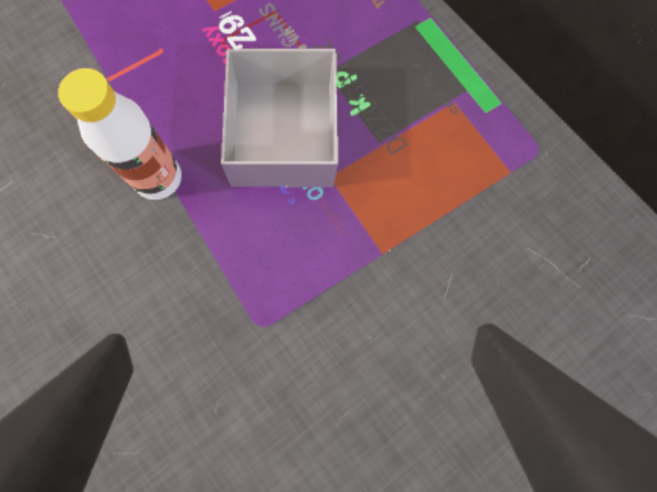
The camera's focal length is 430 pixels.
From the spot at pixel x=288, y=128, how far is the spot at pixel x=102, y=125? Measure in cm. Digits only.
17.7
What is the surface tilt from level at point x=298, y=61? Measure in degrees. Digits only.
90
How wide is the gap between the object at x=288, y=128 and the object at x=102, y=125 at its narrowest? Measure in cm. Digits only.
4.7
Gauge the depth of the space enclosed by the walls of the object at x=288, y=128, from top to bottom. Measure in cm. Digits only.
4.9
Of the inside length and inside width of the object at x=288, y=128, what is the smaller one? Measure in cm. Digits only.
9.0
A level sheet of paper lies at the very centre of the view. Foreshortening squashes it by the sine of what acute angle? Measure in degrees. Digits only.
77
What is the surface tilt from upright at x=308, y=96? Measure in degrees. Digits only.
90
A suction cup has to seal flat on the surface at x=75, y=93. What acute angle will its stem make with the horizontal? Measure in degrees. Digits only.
90
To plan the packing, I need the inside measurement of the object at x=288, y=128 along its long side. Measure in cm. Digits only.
10.3
